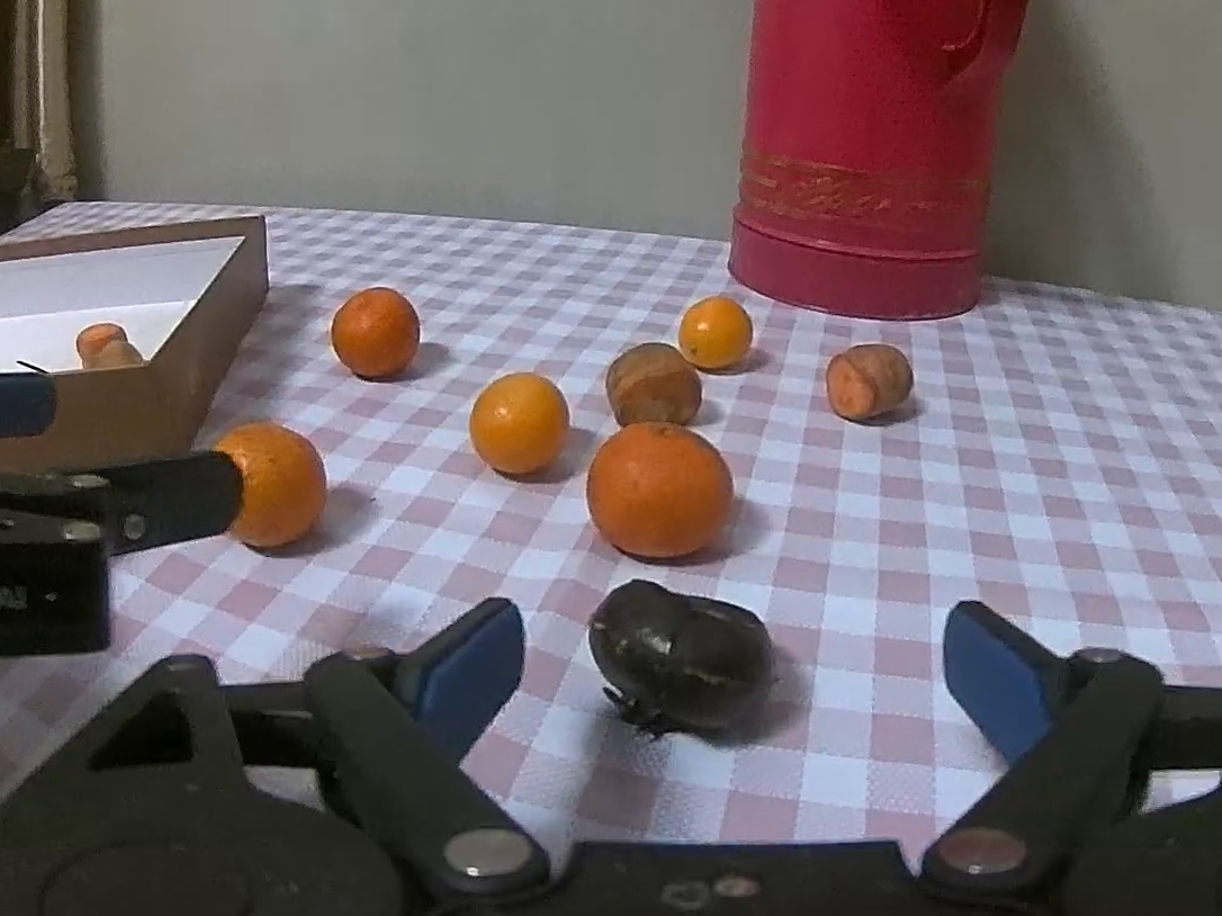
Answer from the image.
Width across the orange seen at (661, 485), please. Roughly is fine. -> About 0.04 metres across.
Pick the farther one: the box or the orange seen at (661, 485). -> The box is further away.
Tell me how far into the scene the mandarin seen at (374, 328) sits, measured from the camera. Roughly is fine. -> 0.32 metres, roughly.
